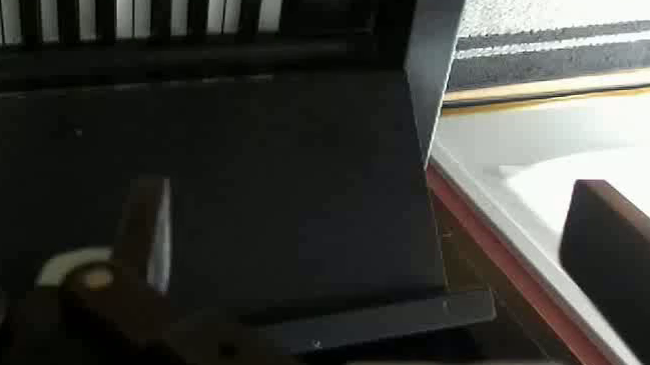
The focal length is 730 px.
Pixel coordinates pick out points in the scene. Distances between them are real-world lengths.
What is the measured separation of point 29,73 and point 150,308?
1.419 ft

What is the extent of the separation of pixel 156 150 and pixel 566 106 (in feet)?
5.118

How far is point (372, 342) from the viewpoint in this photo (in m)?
0.533

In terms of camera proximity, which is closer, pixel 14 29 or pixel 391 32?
pixel 14 29

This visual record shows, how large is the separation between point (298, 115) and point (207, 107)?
69 mm

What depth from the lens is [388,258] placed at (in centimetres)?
52.6

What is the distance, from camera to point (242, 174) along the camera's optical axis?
51.2 centimetres

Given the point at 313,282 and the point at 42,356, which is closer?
the point at 42,356

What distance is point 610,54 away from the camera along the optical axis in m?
1.831

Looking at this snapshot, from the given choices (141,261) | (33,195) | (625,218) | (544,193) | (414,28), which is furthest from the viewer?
(544,193)

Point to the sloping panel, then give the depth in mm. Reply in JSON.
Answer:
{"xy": [229, 164], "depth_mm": 512}

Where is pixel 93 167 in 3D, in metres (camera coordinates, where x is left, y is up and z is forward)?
(0.155, 0.010, 0.477)

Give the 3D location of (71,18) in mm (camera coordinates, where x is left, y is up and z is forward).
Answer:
(178, 115, 493)

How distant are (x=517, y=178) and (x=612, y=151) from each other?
0.261 meters

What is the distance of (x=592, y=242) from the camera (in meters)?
0.158

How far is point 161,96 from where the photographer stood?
516mm

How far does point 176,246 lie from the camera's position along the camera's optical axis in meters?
0.473

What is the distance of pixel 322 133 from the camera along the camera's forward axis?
0.550 metres
